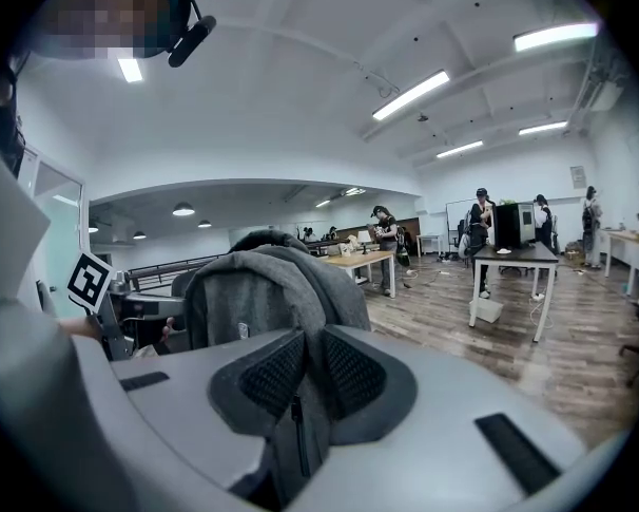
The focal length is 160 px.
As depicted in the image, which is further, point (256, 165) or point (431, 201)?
point (431, 201)

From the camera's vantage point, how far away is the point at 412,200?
5485mm

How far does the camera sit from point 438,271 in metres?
3.388

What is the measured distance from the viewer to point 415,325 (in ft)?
5.370

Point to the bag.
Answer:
[260, 290]

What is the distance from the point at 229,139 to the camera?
2.004 metres

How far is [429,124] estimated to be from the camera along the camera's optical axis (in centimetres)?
276.1

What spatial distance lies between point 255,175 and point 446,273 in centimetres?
440.5

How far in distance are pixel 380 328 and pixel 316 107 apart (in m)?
4.022

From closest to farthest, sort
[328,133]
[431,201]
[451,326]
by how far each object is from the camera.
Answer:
[451,326], [328,133], [431,201]

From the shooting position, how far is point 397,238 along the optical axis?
2.676 metres

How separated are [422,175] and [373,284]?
15.213ft

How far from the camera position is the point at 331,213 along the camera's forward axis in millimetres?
6402

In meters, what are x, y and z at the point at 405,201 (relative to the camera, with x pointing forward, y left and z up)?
(5.741, -3.455, 2.176)

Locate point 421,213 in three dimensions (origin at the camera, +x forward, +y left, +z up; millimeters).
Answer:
(5301, -3837, 1560)

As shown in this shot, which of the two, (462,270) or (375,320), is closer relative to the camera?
(375,320)

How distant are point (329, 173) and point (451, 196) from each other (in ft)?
14.152

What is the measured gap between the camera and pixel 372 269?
454.2 cm
